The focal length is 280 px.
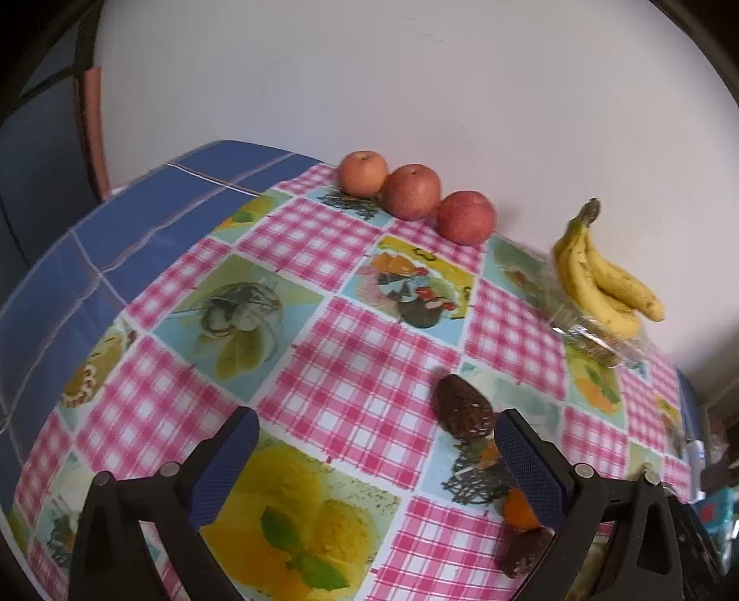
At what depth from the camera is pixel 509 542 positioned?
149mm

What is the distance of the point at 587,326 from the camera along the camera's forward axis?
0.825ft

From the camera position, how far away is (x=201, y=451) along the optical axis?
2.75 inches

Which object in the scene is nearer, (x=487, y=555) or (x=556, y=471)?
(x=556, y=471)

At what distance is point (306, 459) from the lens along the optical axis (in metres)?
0.167

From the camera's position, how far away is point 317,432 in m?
0.180

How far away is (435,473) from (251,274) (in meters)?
0.229

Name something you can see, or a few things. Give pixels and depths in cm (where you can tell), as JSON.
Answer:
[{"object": "dark brown fruit", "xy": [464, 409], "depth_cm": 18.1}, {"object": "clear tray", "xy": [595, 342]}]

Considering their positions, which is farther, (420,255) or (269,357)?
(420,255)

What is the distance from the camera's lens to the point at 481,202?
0.312m

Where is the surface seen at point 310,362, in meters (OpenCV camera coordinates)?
(-0.048, 0.028, 0.209)

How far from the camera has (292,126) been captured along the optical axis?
395mm

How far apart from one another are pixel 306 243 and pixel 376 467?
221 mm

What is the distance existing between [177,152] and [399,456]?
0.820m

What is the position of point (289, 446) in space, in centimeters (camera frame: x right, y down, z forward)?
(-5.5, 8.0, 16.9)

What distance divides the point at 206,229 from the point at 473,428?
1.084 ft

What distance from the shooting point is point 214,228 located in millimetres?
276

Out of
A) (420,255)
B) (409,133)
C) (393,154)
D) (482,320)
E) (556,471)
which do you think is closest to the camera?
(556,471)
